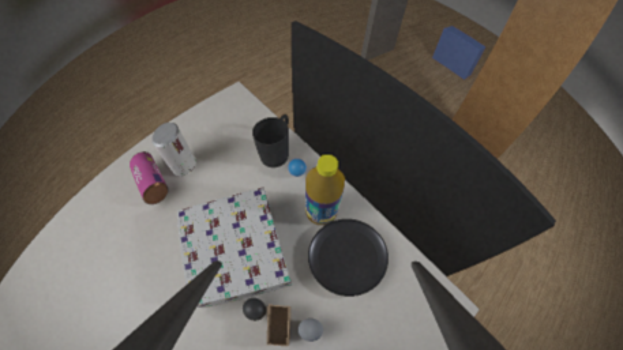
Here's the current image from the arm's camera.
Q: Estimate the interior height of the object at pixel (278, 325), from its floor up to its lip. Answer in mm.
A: 35
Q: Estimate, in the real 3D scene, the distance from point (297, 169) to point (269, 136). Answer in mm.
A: 115
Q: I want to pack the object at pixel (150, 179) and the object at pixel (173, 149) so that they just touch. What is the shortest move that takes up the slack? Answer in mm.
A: 25
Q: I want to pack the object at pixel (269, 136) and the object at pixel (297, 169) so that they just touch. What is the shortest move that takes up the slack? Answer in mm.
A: 16
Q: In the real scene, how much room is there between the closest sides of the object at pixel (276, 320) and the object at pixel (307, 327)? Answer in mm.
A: 15
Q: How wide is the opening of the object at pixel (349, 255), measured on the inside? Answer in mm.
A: 153
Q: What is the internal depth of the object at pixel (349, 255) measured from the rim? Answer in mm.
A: 11
